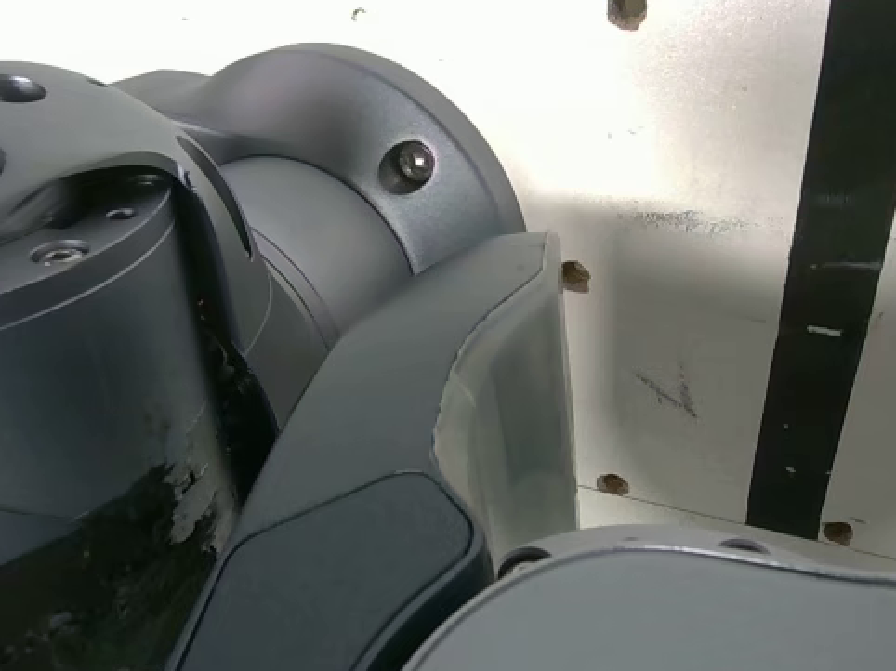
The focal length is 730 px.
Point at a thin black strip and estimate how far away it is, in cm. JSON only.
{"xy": [885, 0], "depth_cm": 13.7}
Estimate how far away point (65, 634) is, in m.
0.103
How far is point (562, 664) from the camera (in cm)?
5.4
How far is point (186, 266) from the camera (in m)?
0.110
